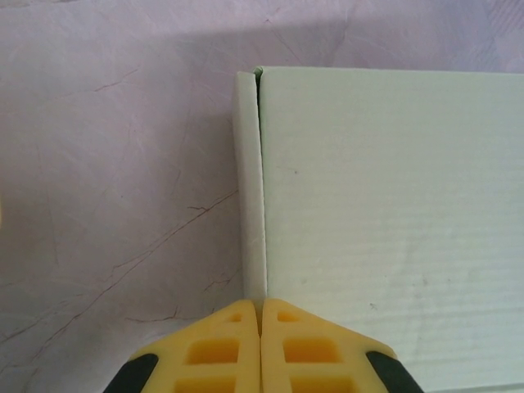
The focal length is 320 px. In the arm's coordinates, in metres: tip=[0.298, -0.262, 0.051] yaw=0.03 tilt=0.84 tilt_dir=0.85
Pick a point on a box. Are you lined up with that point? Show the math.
Box: at (381, 178)
Spot straight below the gripper: (206, 302)
Error right in the image ≈ 0.054 m
Error up in the image ≈ 0.046 m
Image right, in the arm's axes = (cos(yaw), sin(yaw)) = (cos(0.03), sin(0.03)) = (1.000, 0.030)
Image up, in the arm's axes = (-sin(yaw), cos(yaw)) = (-0.030, 1.000)
Move = error right * image right + error up * image up = 0.054 * (1.000, 0.030) + 0.046 * (-0.030, 1.000) = (0.053, 0.048) m
Target = tip + move = (0.298, -0.262) + (0.053, 0.048) = (0.351, -0.214) m
Distance to move = sqrt(0.053^2 + 0.048^2) = 0.072 m
Lined up (within 0.02 m)? 0.072 >= 0.02, so no
